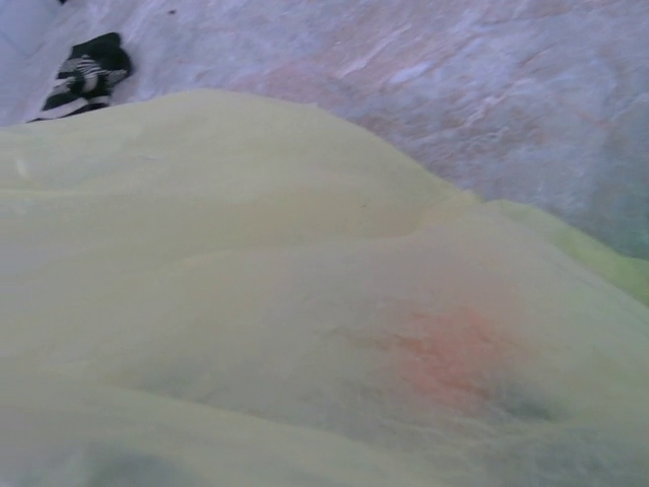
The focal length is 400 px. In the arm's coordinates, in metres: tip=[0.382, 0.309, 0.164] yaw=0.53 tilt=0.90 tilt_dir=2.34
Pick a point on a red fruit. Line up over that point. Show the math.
Red fruit: at (446, 355)
Going straight down, the gripper lands at: (406, 404)
Offset right in the image: about 0.024 m
Offset up in the image: about 0.024 m
Image right, in the arm's axes = (cos(yaw), sin(yaw)) = (cos(0.53), sin(0.53)) = (0.863, 0.506)
Image up, in the arm's axes = (-sin(yaw), cos(yaw)) = (-0.506, 0.863)
Move = offset right * image right + offset up * image up = 0.024 * (0.863, 0.506) + 0.024 * (-0.506, 0.863) = (0.009, 0.033) m
Goal = tip + move = (0.382, 0.309) + (0.009, 0.033) = (0.391, 0.342) m
Distance to move = sqrt(0.009^2 + 0.033^2) = 0.034 m
Lined up already (within 0.02 m)? 0.034 >= 0.02, so no
